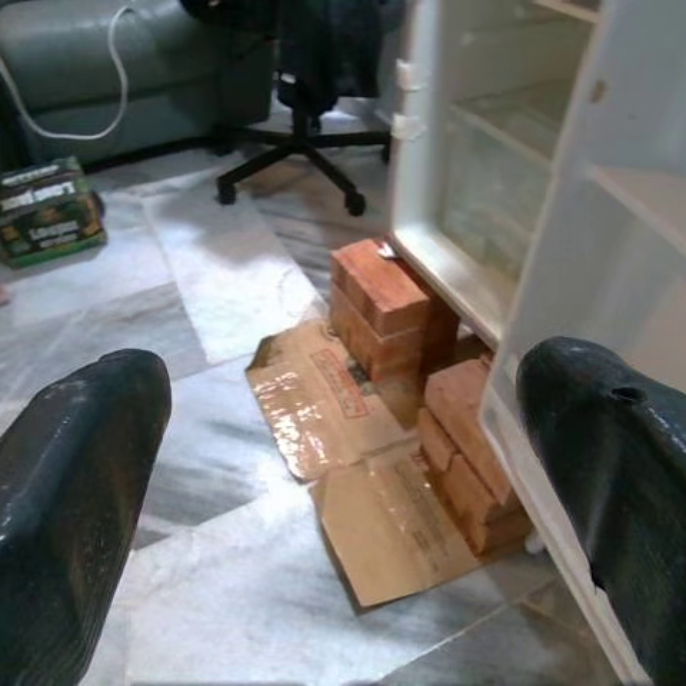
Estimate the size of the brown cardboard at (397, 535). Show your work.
True size ≈ 22.0 cm
Edges: (363, 462), (423, 590)
Size in the image = sqrt((423 - 363)^2 + (590 - 462)^2) = 141 px
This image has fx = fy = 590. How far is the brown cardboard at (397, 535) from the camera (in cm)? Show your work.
Depth = focal length * true size / size in the image = 590 * 22.0 / 141 = 92.1 cm
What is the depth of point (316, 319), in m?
1.227
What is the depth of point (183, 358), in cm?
115.7
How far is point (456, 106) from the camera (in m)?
0.910
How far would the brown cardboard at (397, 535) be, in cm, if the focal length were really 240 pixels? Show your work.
Depth = focal length * true size / size in the image = 240 * 22.0 / 141 = 37.4 cm
